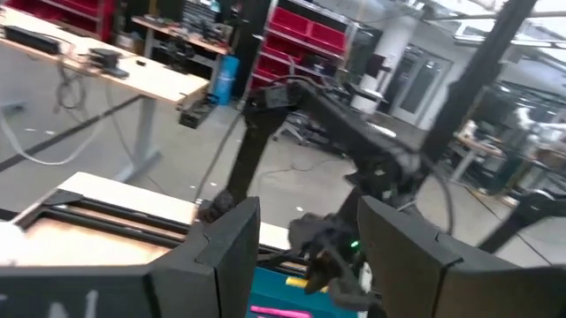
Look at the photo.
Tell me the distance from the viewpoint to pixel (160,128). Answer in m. 3.084 meters
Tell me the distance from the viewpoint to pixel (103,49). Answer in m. 1.839 meters
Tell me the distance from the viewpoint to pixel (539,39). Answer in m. 4.232 meters
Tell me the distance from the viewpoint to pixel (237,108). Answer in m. 4.440 meters
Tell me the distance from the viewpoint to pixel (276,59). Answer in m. 4.026 meters
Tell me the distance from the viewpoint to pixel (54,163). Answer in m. 2.017 meters
